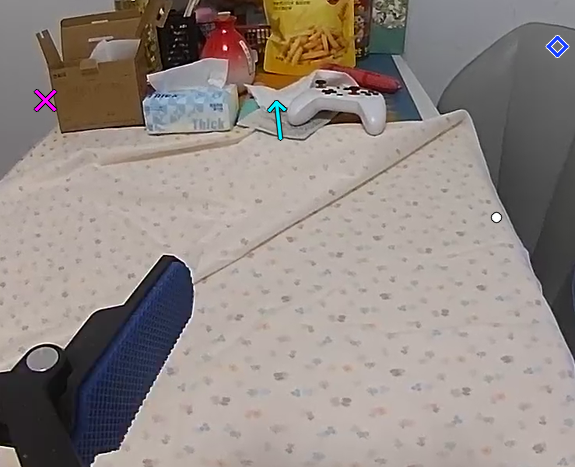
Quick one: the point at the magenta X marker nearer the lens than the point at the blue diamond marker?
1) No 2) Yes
1
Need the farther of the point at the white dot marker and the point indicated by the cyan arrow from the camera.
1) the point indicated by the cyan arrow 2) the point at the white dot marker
1
